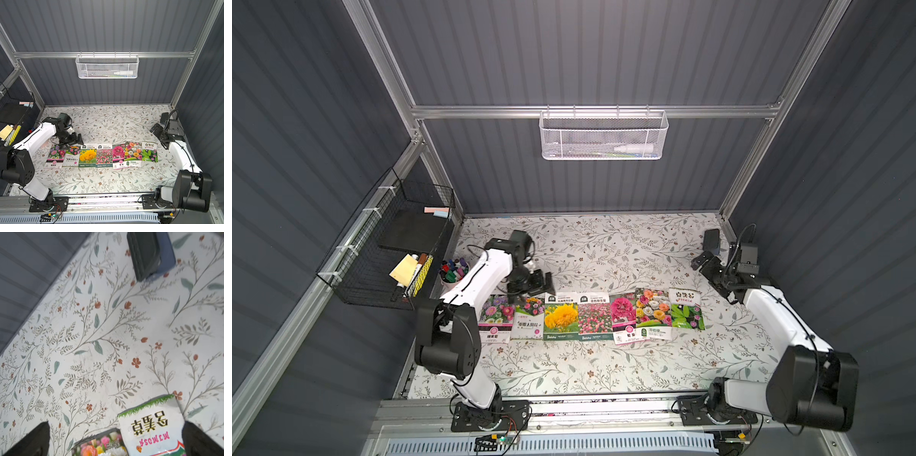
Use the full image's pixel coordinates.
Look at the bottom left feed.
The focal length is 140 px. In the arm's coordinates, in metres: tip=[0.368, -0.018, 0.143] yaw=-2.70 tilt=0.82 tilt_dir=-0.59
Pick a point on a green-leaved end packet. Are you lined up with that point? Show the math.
Green-leaved end packet: at (159, 443)
Where the gripper would land, going straight down: (160, 405)
Gap right in the picture: about -0.006 m
Gap up in the picture: about -0.052 m
Picture right, in the arm's axes = (cos(yaw), sin(yaw)) = (cos(-2.70), sin(-2.70)) = (-0.904, -0.427)
Picture up, in the arm's axes = (-sin(yaw), cos(yaw)) = (0.427, -0.904)
Move = gap right * picture right + gap up * picture up = -0.006 * (-0.904, -0.427) + (-0.052) * (0.427, -0.904) = (-0.017, 0.050) m
New position = tip + move = (0.368, -0.018) + (-0.017, 0.050) = (0.351, 0.032) m
Distance to move = sqrt((-0.017)^2 + 0.050^2) = 0.053 m
Lined up (within 0.02 m)? 0.053 >= 0.02, so no
